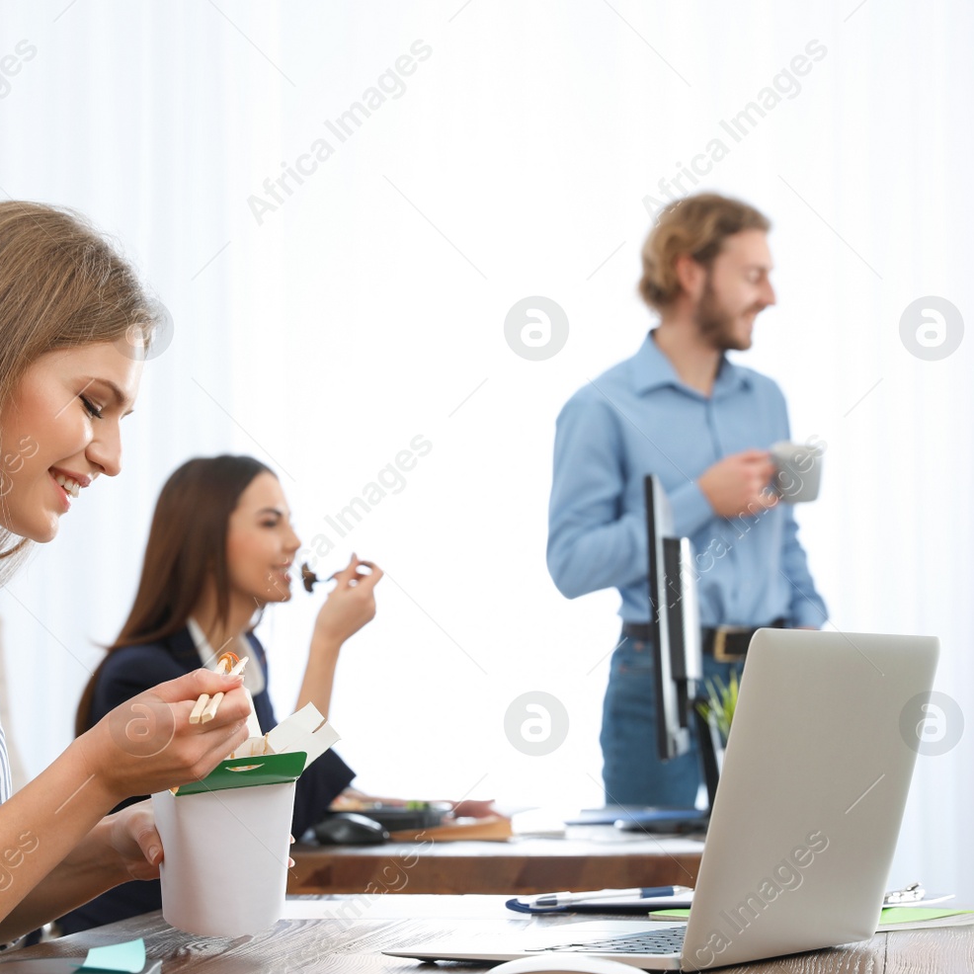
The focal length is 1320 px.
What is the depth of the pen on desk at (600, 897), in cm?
131.3
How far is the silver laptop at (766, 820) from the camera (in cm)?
93.7
